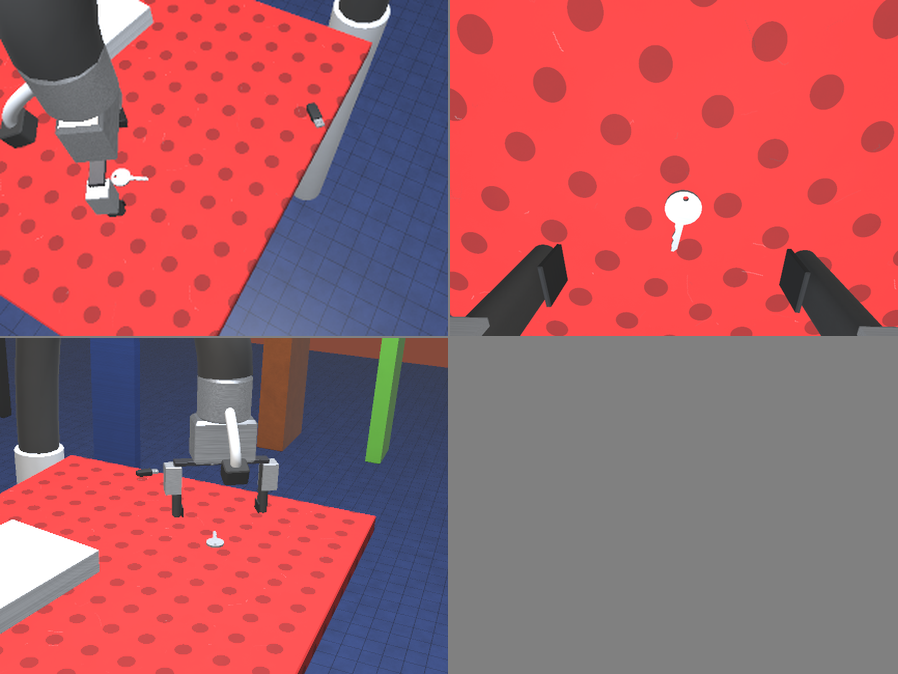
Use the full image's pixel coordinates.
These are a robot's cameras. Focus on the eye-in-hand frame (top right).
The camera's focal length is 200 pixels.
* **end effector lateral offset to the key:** right: 0.6 centimeters
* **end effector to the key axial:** 4.4 centimeters
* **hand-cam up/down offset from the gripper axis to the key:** up: 0.5 centimeters
